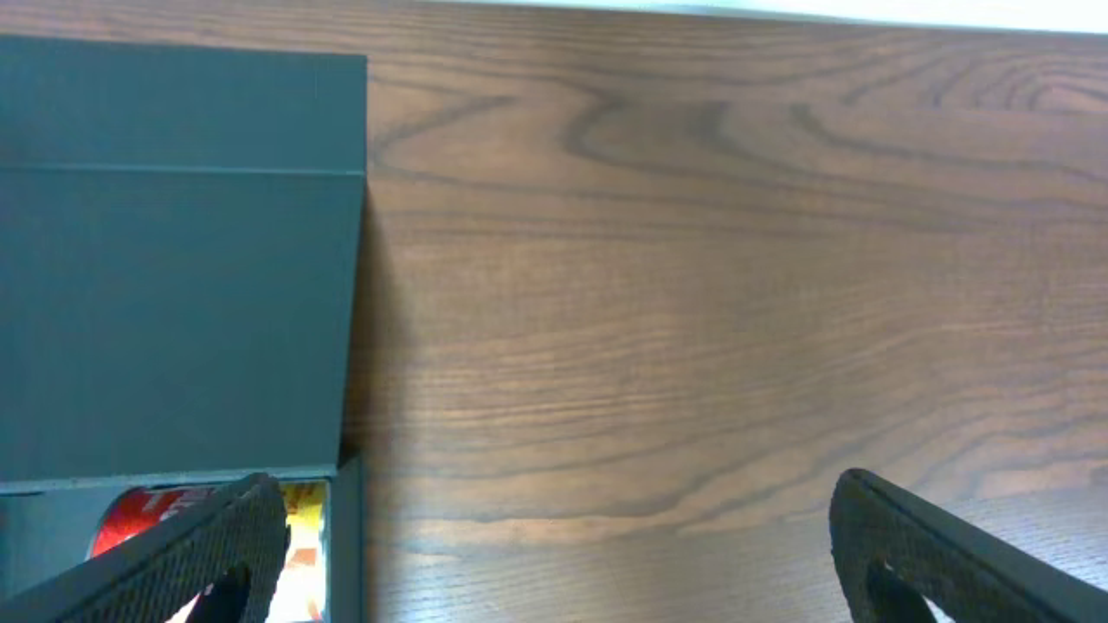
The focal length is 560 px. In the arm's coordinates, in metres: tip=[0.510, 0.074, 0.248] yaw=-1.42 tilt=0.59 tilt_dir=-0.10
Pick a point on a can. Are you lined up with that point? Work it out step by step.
Can: at (144, 507)
Going straight down, the gripper lands at: (481, 424)
Error right in the image: about -0.158 m
Error up in the image: about -0.036 m
Image right, in the arm's axes = (cos(yaw), sin(yaw)) = (cos(-1.42), sin(-1.42)) = (0.150, -0.989)
Image up, in the arm's axes = (-sin(yaw), cos(yaw)) = (0.989, 0.150)
Move = error right * image right + error up * image up = -0.158 * (0.150, -0.989) + (-0.036) * (0.989, 0.150) = (-0.059, 0.151) m
New position = tip + move = (0.510, 0.074) + (-0.059, 0.151) = (0.451, 0.225) m
Distance to move = sqrt((-0.059)^2 + 0.151^2) = 0.162 m
Lined up (within 0.02 m)? 0.162 >= 0.02, so no
